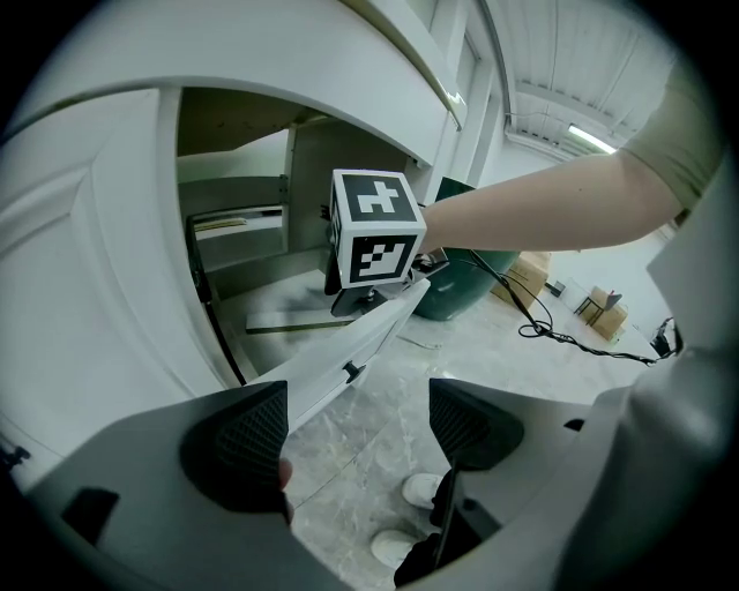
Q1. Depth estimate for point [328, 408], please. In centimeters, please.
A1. 48.6 cm

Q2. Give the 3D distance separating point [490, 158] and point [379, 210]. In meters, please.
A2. 3.273 m

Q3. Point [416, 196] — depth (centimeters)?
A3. 24.1 cm

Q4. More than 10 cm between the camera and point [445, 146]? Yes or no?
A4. Yes

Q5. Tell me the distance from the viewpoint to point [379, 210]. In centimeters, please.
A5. 11.4 cm

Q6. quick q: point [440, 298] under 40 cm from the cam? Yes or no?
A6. No

